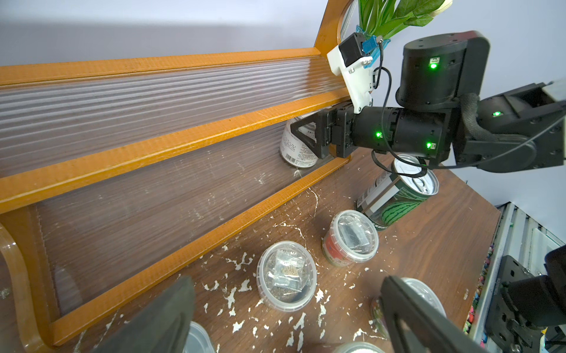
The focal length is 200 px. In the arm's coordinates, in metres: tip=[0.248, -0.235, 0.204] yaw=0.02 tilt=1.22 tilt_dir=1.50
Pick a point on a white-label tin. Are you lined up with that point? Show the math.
White-label tin: pixel (294, 153)
Going straight down, the gripper lands at: (245, 333)
Offset right in the image ~ 0.052 m
Offset up in the image ~ 0.245 m
Image right, in the arm's axes = (cos(yaw), sin(yaw)) = (cos(0.02), sin(0.02)) = (1.000, 0.020)
Image up, in the arm's axes = (-sin(yaw), cos(yaw)) = (-0.020, 1.000)
Move = offset right * image right + offset up * image up = 0.052 * (1.000, 0.020) + 0.245 * (-0.020, 1.000) = (0.047, 0.246) m
Goal = tip + move = (0.248, -0.235) + (0.047, 0.246) = (0.295, 0.011) m
Length of the move = sqrt(0.047**2 + 0.246**2) = 0.250 m
Lined up (within 0.02 m)? 0.250 >= 0.02, so no
